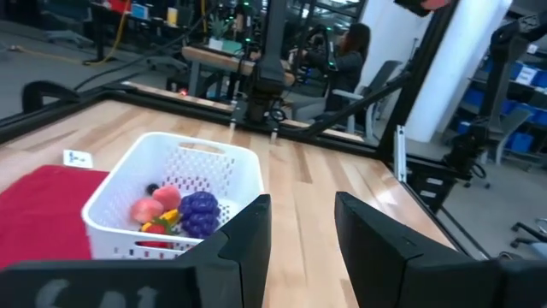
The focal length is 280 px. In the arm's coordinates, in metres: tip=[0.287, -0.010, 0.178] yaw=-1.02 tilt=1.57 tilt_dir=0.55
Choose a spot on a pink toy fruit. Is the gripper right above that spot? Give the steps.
Pink toy fruit: at (147, 209)
Going straight down, the gripper lands: below the image
Gap right in the image ≈ -0.130 m
Gap up in the image ≈ 0.188 m
Image right, in the arm's axes = (cos(yaw), sin(yaw)) = (cos(-1.02), sin(-1.02)) = (0.523, -0.852)
Image up, in the arm's axes = (-sin(yaw), cos(yaw)) = (0.852, 0.523)
Move = gap right * image right + gap up * image up = -0.130 * (0.523, -0.852) + 0.188 * (0.852, 0.523) = (0.092, 0.209) m
Goal = tip + move = (0.287, -0.010) + (0.092, 0.209) = (0.379, 0.199) m
Length of the move = sqrt(0.092^2 + 0.209^2) = 0.228 m
Lined up (within 0.02 m)? 0.228 >= 0.02, so no
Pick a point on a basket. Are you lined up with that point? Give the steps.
Basket: at (164, 161)
Going straight down, the gripper lands: below the image
Gap right in the image ≈ -0.146 m
Gap up in the image ≈ 0.274 m
Image right, in the arm's axes = (cos(yaw), sin(yaw)) = (cos(-1.02), sin(-1.02)) = (0.523, -0.852)
Image up, in the arm's axes = (-sin(yaw), cos(yaw)) = (0.852, 0.523)
Move = gap right * image right + gap up * image up = -0.146 * (0.523, -0.852) + 0.274 * (0.852, 0.523) = (0.157, 0.268) m
Goal = tip + move = (0.287, -0.010) + (0.157, 0.268) = (0.444, 0.258) m
Length of the move = sqrt(0.157^2 + 0.268^2) = 0.311 m
Lined up (within 0.02 m)? 0.311 >= 0.02, so no
